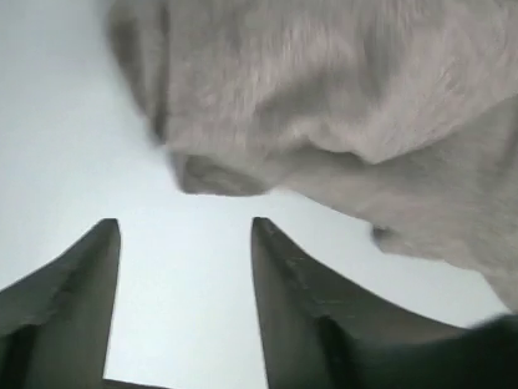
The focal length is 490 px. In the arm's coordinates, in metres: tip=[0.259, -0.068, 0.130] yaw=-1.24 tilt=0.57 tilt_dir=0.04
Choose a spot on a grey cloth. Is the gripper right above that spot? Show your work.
Grey cloth: pixel (391, 79)
Going straight down, the gripper lands at: (145, 132)
Offset right in the picture ≈ 0.119 m
Offset up in the picture ≈ 0.030 m
Picture right, in the arm's axes = (cos(yaw), sin(yaw)) = (cos(-1.24), sin(-1.24)) = (0.325, -0.946)
Picture up, in the arm's axes = (-sin(yaw), cos(yaw)) = (0.946, 0.325)
Move = offset right × picture right + offset up × picture up = 0.119 × (0.325, -0.946) + 0.030 × (0.946, 0.325) = (0.067, -0.103) m
New position = tip + move = (0.259, -0.068) + (0.067, -0.103) = (0.326, -0.171) m
Length of the move = √(0.067² + (-0.103)²) = 0.123 m
Lined up (within 0.02 m)? 0.123 ≥ 0.02, so no
